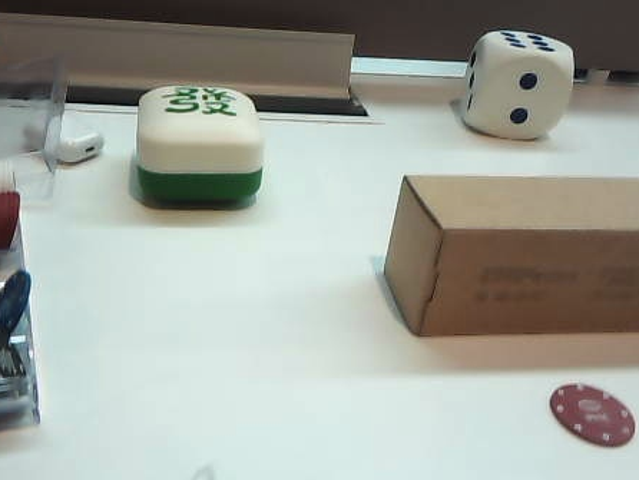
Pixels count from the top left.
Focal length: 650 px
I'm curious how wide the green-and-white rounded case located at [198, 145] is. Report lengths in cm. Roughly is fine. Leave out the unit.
8
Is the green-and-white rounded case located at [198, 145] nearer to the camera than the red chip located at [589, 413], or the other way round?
red chip
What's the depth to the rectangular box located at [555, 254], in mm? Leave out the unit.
337
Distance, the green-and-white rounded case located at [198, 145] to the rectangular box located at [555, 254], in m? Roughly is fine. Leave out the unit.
0.22
